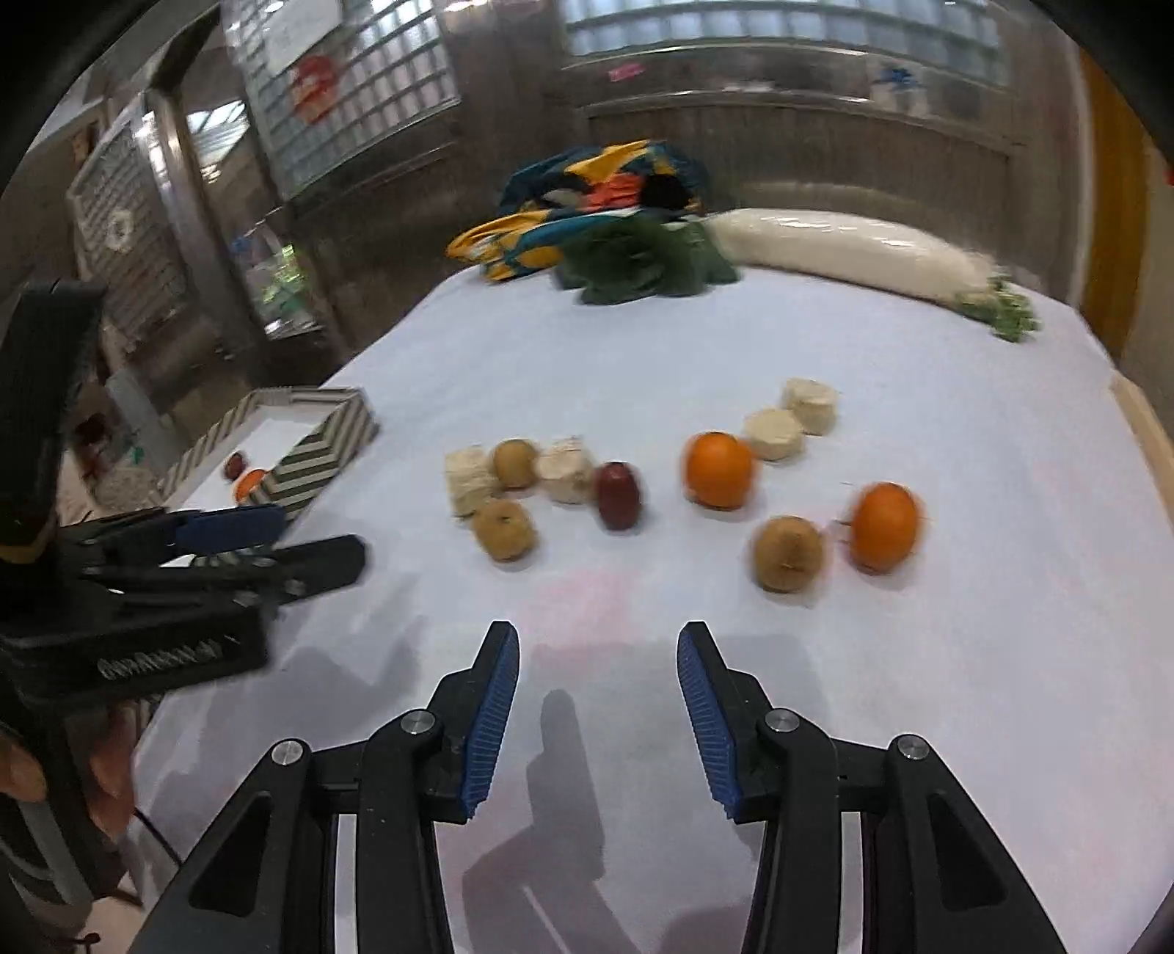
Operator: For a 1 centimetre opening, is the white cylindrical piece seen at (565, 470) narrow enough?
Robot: Nope
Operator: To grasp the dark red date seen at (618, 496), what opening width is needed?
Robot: Approximately 1.8 centimetres
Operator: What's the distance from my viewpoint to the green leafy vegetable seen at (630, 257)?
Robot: Approximately 36.7 centimetres
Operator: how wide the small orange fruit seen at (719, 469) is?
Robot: Approximately 2.9 centimetres
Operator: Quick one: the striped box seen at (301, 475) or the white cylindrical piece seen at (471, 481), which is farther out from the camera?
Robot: The striped box
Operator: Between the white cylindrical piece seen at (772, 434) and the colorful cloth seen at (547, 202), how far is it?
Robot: Approximately 56.5 centimetres
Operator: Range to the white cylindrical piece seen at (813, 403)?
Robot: Approximately 19.9 centimetres
